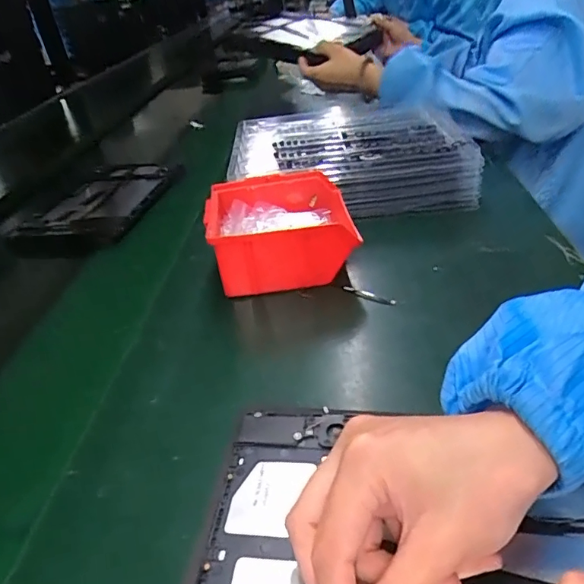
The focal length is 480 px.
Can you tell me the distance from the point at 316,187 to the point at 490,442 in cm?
36.4

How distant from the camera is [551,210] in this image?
0.77 meters

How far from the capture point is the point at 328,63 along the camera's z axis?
754mm

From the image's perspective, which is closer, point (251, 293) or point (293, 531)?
point (293, 531)

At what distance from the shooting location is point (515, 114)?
2.152 feet

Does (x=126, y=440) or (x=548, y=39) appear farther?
(x=548, y=39)

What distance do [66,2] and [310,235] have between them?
5.066 feet

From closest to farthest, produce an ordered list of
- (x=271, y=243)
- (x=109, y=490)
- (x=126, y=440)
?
(x=109, y=490) < (x=126, y=440) < (x=271, y=243)

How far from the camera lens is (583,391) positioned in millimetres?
206

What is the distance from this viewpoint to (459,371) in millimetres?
261

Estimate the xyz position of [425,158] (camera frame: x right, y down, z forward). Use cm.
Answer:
(14.5, -14.5, 52.8)

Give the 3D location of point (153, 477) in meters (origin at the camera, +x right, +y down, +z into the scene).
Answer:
(-0.087, 0.117, 0.304)

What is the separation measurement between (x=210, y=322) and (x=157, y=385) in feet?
0.26

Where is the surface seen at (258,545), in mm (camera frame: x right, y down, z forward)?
(-16, 122, 232)

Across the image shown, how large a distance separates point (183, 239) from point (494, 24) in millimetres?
551

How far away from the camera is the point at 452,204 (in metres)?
0.53

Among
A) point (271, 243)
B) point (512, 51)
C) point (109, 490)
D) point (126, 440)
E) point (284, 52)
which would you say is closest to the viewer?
point (109, 490)

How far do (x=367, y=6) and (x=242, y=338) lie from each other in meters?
1.66

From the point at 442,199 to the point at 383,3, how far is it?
1.54 metres

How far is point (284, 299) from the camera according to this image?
444 mm

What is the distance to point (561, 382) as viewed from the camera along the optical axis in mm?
205

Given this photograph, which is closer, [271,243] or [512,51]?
[271,243]

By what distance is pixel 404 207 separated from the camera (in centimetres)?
53.3
